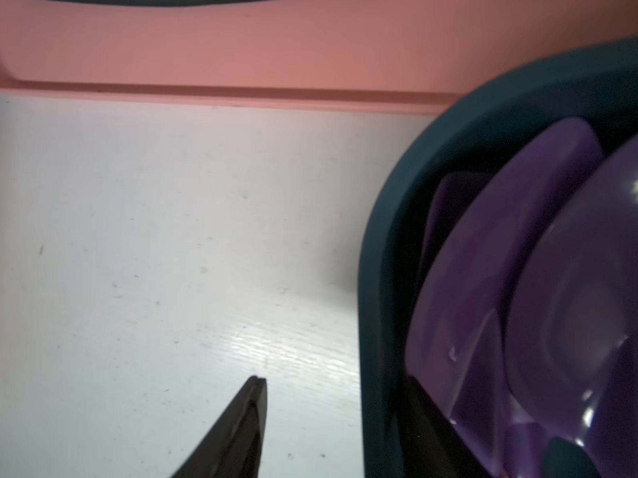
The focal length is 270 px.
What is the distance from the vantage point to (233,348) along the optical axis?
16.1cm

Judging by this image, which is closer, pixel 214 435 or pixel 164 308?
pixel 214 435

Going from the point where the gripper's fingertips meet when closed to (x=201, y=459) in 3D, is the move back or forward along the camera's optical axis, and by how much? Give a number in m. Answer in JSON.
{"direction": "back", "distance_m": 0.033}

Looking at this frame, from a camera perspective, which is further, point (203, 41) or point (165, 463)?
point (165, 463)

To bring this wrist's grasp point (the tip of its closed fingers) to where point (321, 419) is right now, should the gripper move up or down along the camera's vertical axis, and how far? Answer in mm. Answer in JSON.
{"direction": "down", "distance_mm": 43}

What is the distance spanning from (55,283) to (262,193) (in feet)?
0.57

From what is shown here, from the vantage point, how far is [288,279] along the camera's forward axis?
0.15 metres

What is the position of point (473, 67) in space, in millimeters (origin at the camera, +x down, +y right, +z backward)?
(-69, 66, -112)

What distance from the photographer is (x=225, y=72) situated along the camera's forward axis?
0.473 ft

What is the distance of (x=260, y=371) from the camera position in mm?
157

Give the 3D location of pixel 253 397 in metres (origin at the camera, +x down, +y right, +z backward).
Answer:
(0.046, -0.020, -0.084)

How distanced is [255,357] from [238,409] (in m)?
0.08

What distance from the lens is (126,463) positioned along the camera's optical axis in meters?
0.19

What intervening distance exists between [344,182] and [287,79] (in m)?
0.06

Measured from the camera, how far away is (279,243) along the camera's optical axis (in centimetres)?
14.7

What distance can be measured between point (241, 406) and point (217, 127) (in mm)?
131

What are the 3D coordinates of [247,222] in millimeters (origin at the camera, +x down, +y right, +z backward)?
(-9, -40, -151)

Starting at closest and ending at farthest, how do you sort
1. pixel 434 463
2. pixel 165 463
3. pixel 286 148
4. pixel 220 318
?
pixel 434 463 → pixel 286 148 → pixel 220 318 → pixel 165 463

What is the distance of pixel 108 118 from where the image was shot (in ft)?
0.57

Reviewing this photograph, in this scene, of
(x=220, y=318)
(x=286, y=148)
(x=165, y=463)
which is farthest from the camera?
(x=165, y=463)

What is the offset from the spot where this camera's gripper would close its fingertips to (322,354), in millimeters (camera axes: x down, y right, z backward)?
(8, -2, -49)

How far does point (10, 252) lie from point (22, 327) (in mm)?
54

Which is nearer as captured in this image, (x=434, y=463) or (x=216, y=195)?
(x=434, y=463)

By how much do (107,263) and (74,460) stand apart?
14.7cm

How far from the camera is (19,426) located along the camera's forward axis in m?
0.22

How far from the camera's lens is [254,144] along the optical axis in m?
0.15

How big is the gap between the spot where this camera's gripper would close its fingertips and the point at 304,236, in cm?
7.0
